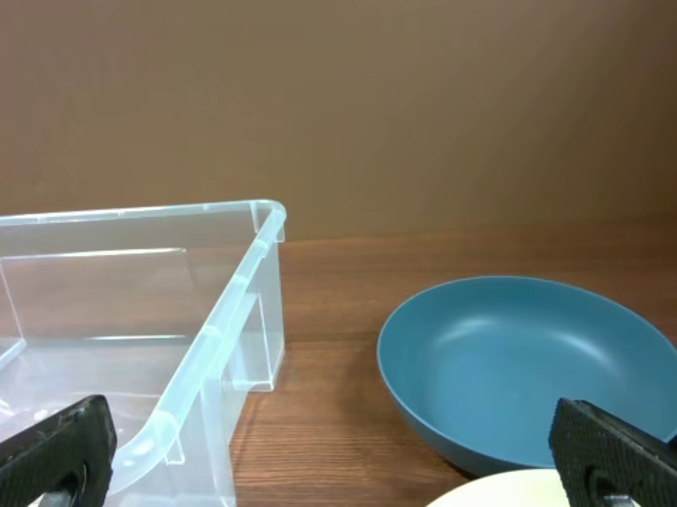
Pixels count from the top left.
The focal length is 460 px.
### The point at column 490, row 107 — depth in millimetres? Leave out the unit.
554

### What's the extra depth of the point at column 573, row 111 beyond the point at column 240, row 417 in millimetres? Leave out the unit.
199

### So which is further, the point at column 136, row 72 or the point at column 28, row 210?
point at column 28, row 210

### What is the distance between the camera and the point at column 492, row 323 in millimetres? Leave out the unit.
407

